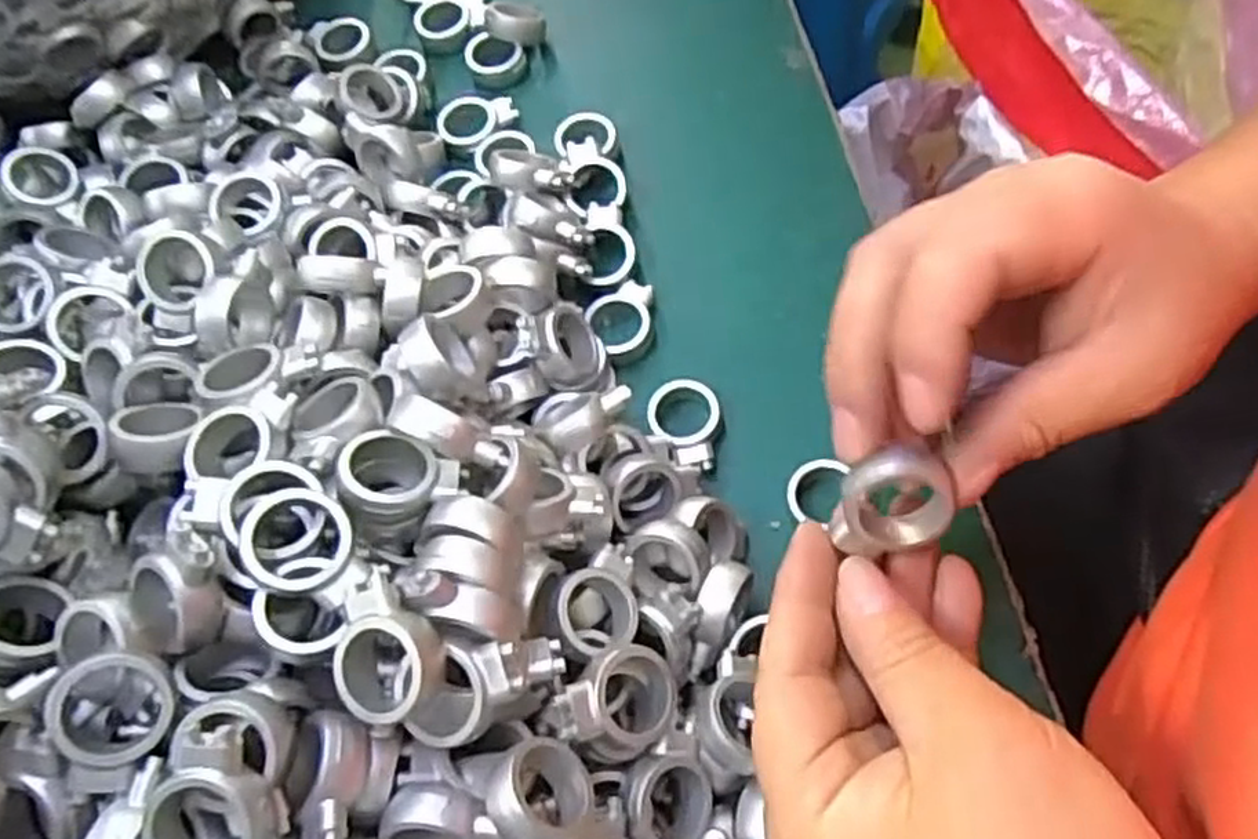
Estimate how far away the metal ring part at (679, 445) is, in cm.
33.5
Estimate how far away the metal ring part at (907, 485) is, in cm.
23.2
